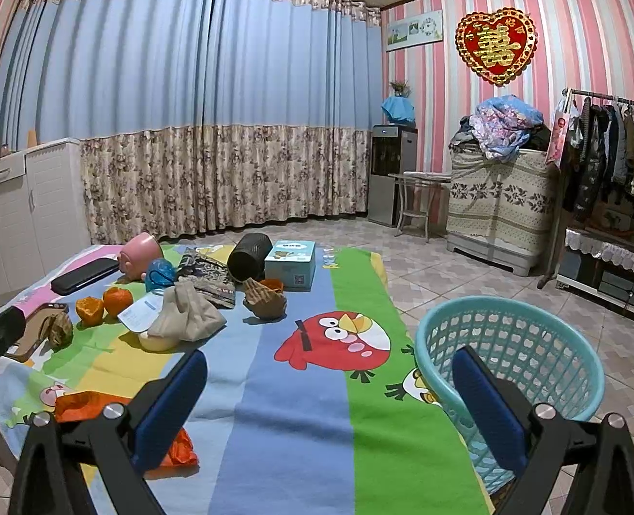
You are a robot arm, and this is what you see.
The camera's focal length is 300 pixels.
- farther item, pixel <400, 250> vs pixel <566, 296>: pixel <400, 250>
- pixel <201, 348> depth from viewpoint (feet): 1.0
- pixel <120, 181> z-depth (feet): 6.4
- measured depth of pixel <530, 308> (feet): 1.1
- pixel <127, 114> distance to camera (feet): 5.9
